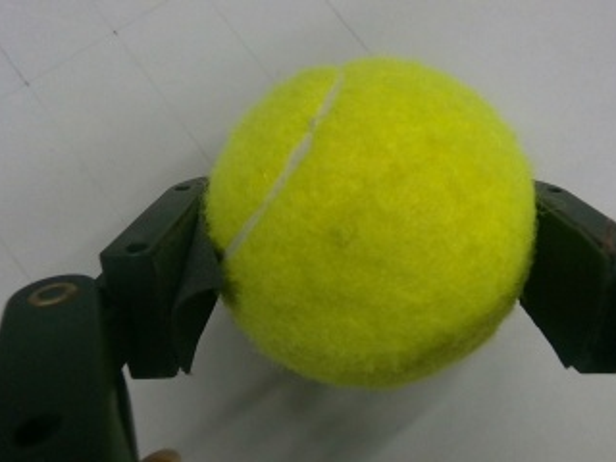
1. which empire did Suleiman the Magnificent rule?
The Ottoman Empire
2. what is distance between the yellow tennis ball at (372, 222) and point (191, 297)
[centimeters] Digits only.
3.6
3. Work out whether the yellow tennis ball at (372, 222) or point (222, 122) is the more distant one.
point (222, 122)
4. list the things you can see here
A yellow tennis ball, two dark gripper fingers and a pale surface with faint lines.
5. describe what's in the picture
A fuzzy yellow tennis ball with a pale seam sits between the dark jaws of a gripper, above a whitish surface with thin lines on it.
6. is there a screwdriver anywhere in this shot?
No, there's no screwdriver in view.
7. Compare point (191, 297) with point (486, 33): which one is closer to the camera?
point (191, 297)
